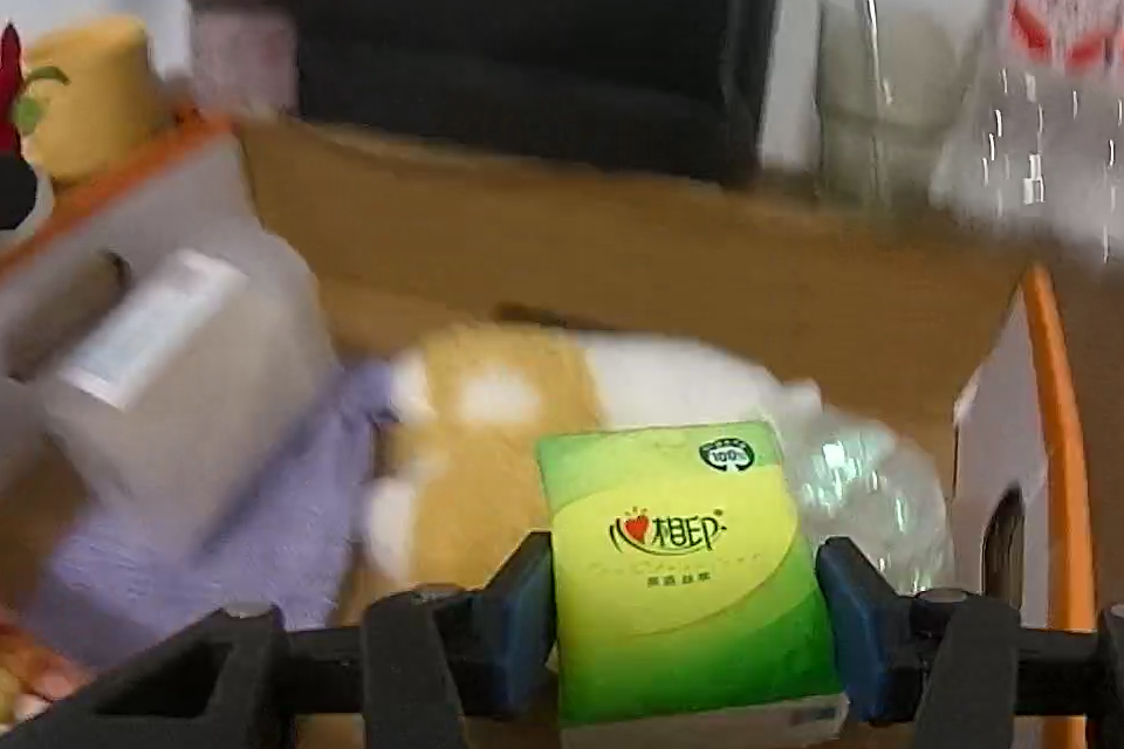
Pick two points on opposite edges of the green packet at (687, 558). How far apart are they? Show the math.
Physical size ≈ 5.4 cm
Endpoints: (676, 427), (705, 748)
Size in the image = sqrt((705 - 676)^2 + (748 - 427)^2) = 322 px
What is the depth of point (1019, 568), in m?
0.198
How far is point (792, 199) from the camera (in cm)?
47.4
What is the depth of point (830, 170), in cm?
45.9
